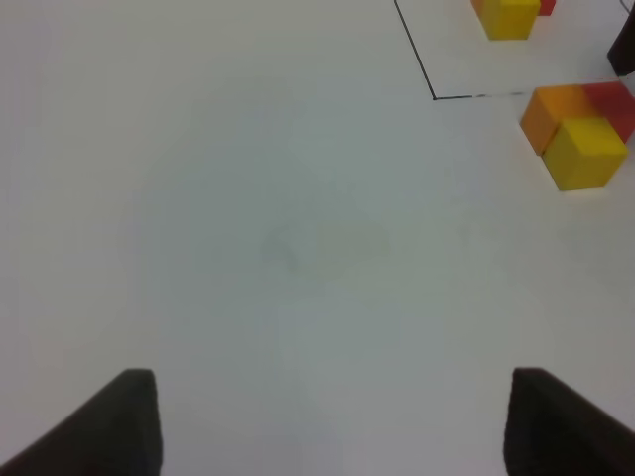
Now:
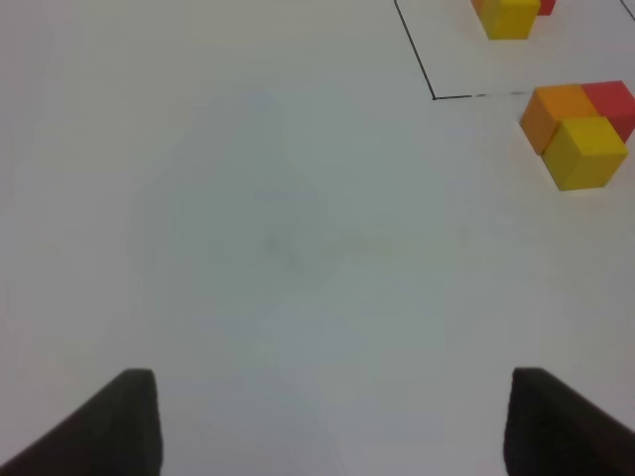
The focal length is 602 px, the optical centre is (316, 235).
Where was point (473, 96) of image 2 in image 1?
[474, 96]
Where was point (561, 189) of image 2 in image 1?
[560, 190]
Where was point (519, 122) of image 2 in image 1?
[519, 122]
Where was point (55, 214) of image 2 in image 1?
[54, 214]
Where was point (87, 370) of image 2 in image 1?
[87, 370]
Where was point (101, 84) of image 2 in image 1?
[101, 83]
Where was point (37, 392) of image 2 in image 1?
[36, 391]
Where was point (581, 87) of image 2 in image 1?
[581, 88]
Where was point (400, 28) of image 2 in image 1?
[400, 28]
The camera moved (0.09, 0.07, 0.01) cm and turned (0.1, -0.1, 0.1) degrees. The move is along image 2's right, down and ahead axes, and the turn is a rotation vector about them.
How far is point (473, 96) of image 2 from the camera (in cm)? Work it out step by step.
Same point in image 1: (474, 96)
Lens distortion: small
Without the rotation = (474, 96) rotated by (-0.1, 0.1, -0.1) degrees = (475, 97)
Parallax in x = 475 - 473 = 2 px, too small to triangulate
Depth ≈ 54.7 cm
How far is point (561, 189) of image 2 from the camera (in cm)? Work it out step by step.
Same point in image 1: (560, 190)
Lens distortion: small
Without the rotation = (560, 190) rotated by (-0.1, 0.1, -0.1) degrees = (561, 191)
Parallax in y = 191 - 189 = 2 px, too small to triangulate
Depth ≈ 48.2 cm
